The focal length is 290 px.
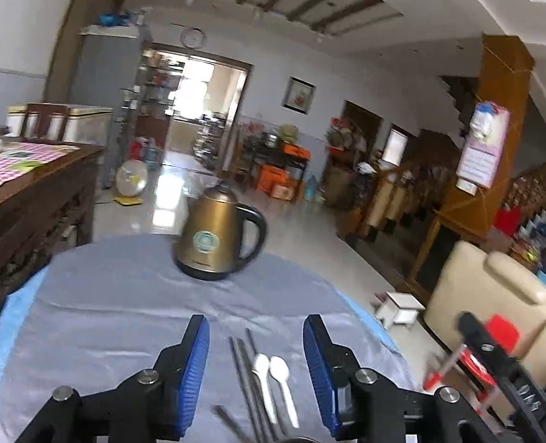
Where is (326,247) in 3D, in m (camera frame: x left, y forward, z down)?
(-0.597, 3.142, 0.276)

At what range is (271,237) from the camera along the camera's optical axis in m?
2.879

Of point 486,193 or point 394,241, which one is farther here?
point 394,241

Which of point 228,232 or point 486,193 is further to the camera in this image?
point 486,193

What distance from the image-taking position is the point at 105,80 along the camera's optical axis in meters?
2.306

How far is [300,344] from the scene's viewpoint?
0.559m

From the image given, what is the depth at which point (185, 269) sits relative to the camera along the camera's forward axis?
69.1 centimetres

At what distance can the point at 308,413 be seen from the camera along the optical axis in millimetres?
391

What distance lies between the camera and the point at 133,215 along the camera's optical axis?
2.365 metres

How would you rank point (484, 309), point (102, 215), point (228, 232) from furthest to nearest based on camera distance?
point (102, 215) → point (484, 309) → point (228, 232)

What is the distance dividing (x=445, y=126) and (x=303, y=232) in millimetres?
4122

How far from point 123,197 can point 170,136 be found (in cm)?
236.8

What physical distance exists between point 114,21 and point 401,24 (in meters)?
3.081

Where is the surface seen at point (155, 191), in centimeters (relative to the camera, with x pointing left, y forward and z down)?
(135.4, 313.6, -36.5)

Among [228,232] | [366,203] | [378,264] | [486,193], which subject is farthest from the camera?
[366,203]

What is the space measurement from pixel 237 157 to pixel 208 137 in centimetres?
68.5

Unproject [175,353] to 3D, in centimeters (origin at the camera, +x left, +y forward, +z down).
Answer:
(3.4, 8.9, 4.6)

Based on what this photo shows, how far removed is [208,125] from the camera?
4733mm

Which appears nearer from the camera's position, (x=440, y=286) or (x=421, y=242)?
(x=440, y=286)

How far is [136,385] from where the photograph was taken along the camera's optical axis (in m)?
0.069

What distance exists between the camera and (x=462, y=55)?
2673mm

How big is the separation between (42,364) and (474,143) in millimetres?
2738

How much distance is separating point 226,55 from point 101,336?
15.742 feet
